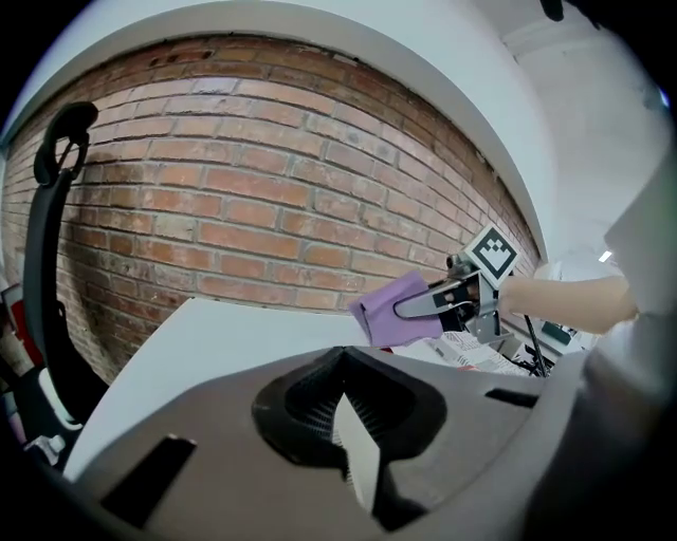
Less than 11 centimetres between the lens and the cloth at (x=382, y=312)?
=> Nope
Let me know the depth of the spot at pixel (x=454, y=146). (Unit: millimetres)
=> I'd estimate 406 millimetres.
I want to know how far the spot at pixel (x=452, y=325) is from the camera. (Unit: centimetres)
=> Depth: 22 centimetres.
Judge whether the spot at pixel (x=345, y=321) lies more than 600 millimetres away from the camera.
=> Nope
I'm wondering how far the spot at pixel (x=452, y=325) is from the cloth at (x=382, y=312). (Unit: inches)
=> Looks like 5 inches.
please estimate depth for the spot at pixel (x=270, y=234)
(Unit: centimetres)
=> Around 33 centimetres.
